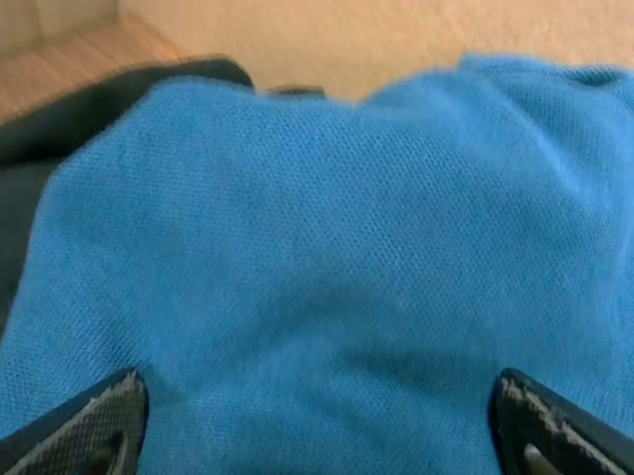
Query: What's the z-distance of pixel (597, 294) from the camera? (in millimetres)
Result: 101 millimetres.
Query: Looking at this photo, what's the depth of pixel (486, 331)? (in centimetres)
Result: 9.2 centimetres.
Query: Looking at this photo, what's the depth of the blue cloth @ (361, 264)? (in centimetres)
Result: 9.0 centimetres.
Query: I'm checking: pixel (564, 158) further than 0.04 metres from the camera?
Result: Yes.
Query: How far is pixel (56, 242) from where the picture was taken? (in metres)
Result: 0.097 metres.
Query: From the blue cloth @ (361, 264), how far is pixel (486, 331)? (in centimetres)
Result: 3.1 centimetres.
